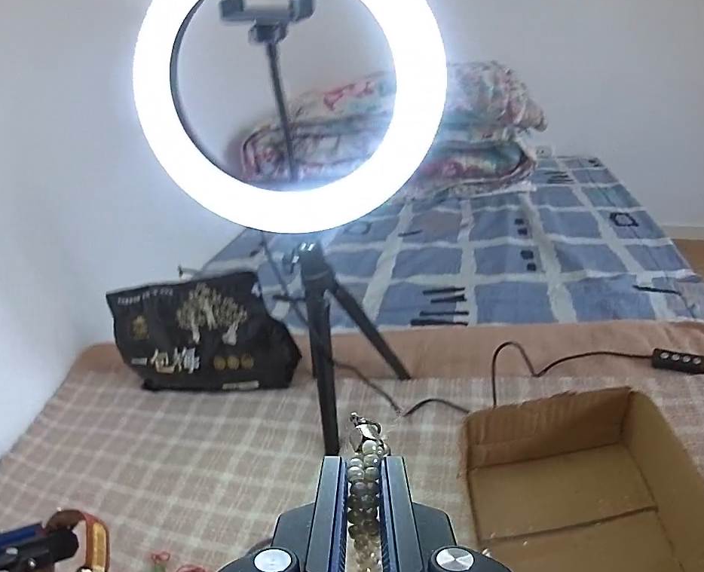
the surface at (3, 388) range from camera (centimetres) = 53.1
nearest pick (the surface at (469, 153), the surface at (448, 552)) = surface at (448, 552)
depth reading for the surface at (393, 553) (centimetres) = 7.6
range to the surface at (651, 68) (centimetres) = 117.8
depth to the surface at (224, 114) (centimetres) = 116.9
